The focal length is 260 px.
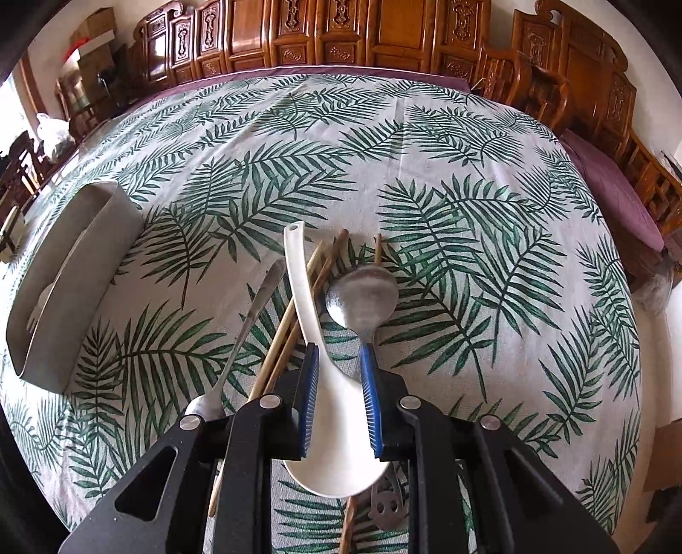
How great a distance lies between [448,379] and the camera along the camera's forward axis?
136 mm

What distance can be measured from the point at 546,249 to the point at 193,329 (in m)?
0.288

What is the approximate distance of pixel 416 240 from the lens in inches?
7.22

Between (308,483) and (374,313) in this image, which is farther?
(374,313)

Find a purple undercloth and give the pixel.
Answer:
(614,188)

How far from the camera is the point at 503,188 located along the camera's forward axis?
21.7cm

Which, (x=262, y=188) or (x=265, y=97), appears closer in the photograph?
(x=262, y=188)

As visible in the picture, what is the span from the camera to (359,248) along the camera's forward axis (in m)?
0.181

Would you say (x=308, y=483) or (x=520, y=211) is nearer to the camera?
(x=308, y=483)

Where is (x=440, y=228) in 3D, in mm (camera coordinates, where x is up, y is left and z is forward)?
(46, -79, 190)

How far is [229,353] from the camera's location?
146 mm

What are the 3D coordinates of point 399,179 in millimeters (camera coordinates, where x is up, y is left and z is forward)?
(97, -53, 218)

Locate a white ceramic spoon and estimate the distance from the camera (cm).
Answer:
[307, 298], 15.3 cm

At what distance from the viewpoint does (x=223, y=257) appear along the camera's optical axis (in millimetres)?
181

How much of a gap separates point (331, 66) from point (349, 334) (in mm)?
1093

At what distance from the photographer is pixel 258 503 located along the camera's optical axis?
0.137ft

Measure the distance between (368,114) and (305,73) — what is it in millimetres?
743

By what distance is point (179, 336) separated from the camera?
15.1 cm

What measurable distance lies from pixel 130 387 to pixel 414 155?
323 millimetres
